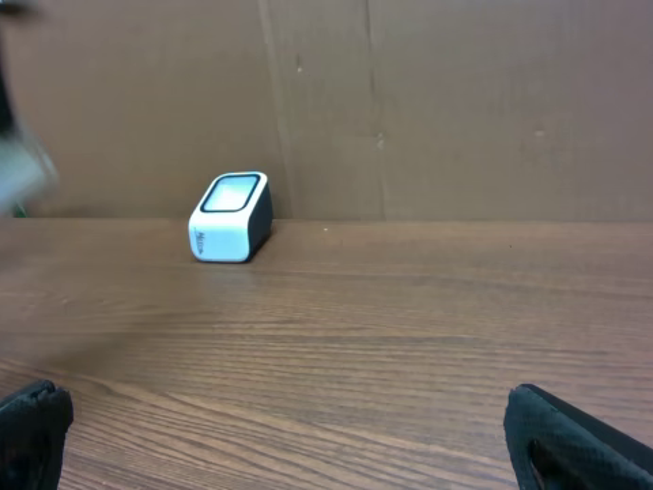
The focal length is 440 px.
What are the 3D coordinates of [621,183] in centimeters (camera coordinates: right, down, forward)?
(34.2, -7.2, 53.5)

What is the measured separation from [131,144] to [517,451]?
31.25 inches

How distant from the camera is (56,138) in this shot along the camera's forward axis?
81.2cm

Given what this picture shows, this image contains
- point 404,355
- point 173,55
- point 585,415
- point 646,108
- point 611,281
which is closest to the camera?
point 585,415

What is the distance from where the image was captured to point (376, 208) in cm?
65.2

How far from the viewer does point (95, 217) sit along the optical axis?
2.849 feet

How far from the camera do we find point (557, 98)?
51.7 centimetres

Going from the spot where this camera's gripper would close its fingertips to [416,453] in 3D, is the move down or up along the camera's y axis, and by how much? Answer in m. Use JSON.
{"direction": "down", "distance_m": 0.103}

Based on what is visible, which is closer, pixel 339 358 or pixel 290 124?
pixel 339 358

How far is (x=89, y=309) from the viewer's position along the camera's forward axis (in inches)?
20.39

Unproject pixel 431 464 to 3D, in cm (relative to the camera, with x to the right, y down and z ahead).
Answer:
(6.7, 14.1, 28.7)

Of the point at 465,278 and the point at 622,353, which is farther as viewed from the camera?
the point at 465,278

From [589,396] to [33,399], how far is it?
0.352m

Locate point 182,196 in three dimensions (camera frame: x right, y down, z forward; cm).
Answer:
(-25.5, -8.6, 76.6)

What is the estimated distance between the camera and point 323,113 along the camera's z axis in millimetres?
615

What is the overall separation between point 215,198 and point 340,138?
0.194m

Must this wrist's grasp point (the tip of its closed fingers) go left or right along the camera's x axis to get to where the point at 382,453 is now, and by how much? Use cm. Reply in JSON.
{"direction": "right", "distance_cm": 4.4}

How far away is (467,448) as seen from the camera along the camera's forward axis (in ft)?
0.972

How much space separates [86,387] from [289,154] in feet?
1.355

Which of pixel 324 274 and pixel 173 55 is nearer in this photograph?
pixel 324 274

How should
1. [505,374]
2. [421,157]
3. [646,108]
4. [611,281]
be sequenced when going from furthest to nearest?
[421,157], [646,108], [611,281], [505,374]

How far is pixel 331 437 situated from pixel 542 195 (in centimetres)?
41.8

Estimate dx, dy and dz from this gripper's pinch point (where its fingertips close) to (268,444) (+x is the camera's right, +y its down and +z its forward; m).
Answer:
(-0.035, 0.109, 0.220)

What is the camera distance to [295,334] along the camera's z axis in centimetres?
42.8

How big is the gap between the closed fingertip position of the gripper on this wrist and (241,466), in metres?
0.243

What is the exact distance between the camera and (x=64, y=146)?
81.4 centimetres

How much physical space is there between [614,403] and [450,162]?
0.349 meters
